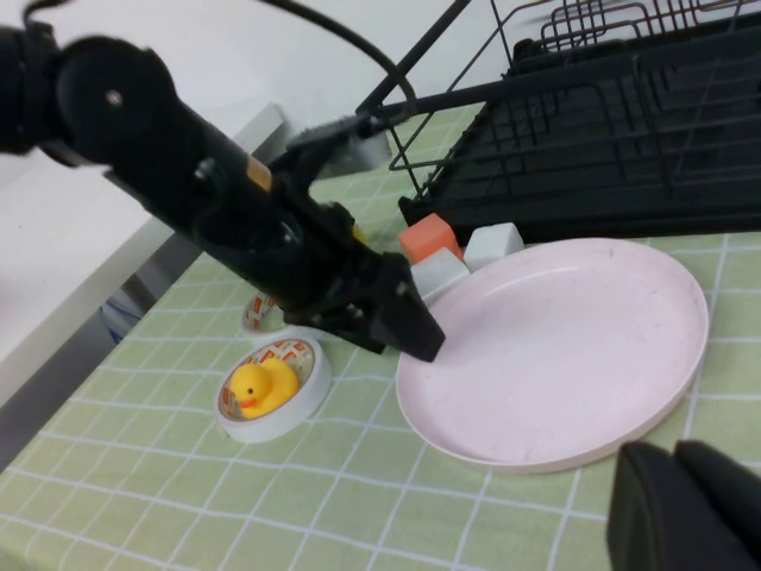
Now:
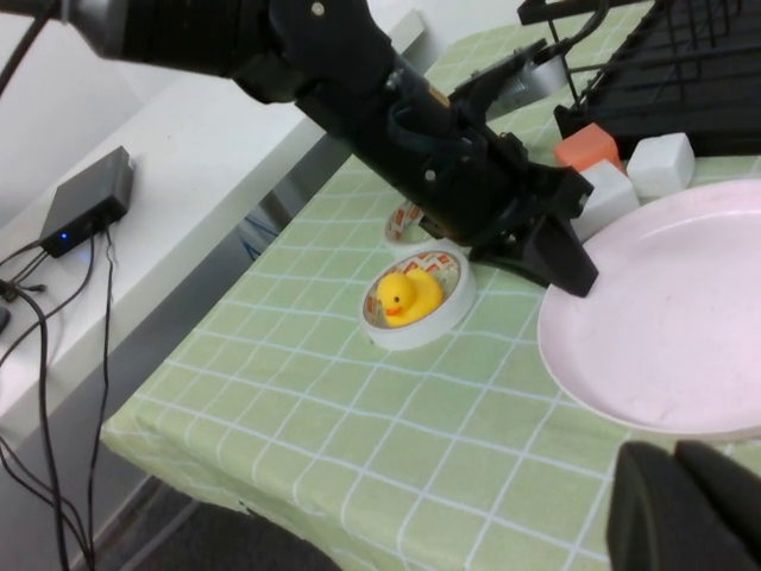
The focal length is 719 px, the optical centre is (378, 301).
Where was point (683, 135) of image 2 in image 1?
[511, 224]
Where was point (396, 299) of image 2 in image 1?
[250, 390]
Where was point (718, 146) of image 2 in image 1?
[541, 234]
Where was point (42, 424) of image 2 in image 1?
out of view
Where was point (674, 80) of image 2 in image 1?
[502, 174]
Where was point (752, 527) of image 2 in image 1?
on the gripper
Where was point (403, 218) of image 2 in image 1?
[261, 306]
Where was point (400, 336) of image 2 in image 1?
[255, 428]
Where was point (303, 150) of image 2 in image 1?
[166, 234]
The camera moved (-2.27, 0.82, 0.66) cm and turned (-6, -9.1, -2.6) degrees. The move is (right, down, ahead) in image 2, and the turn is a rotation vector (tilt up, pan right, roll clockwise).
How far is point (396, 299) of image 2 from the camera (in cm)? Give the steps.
In image 1: (250, 390)
Lens distortion: small
Corrected for the turn = (250, 390) rotated by (6, 9.1, 2.6) degrees = (364, 310)
Shift in x = 364 − 396 = -32 px
Pixels from centre = 364 − 378 = -14 px
Depth = (focal length × move right − pixels from centre × move ahead) ÷ shift = (719 × (-2.27) − (-14) × 0.66) ÷ (-32) = (-1632.13 − (-9.24)) ÷ (-32) = -1622.89 ÷ (-32) = 50.7 cm
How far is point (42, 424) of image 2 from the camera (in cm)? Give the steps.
In image 1: out of view, so can't triangulate
Depth ≈ 68.7 cm
